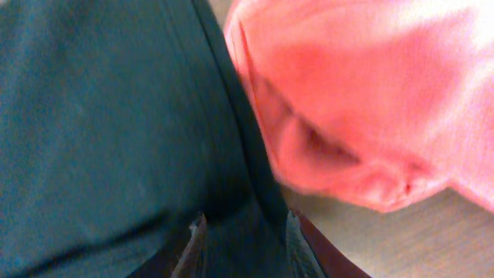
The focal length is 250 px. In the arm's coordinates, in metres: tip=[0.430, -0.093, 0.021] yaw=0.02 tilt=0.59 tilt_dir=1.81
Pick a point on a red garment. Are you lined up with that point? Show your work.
Red garment: pixel (366, 72)
Spot straight below the gripper: (253, 216)
Gap right in the picture: about 0.051 m
Gap up in the picture: about 0.064 m
Picture right, in the arm's axes = (cos(yaw), sin(yaw)) = (cos(0.02), sin(0.02)) = (1.000, 0.020)
Picture up, in the arm's axes = (-sin(yaw), cos(yaw)) = (-0.020, 1.000)
Move = gap right * picture right + gap up * picture up = 0.051 * (1.000, 0.020) + 0.064 * (-0.020, 1.000) = (0.050, 0.065) m
Target = tip + move = (0.430, -0.093) + (0.050, 0.065) = (0.480, -0.028) m
Length of the move = sqrt(0.050^2 + 0.065^2) = 0.082 m
Lined up (within 0.02 m)? 0.082 >= 0.02, so no
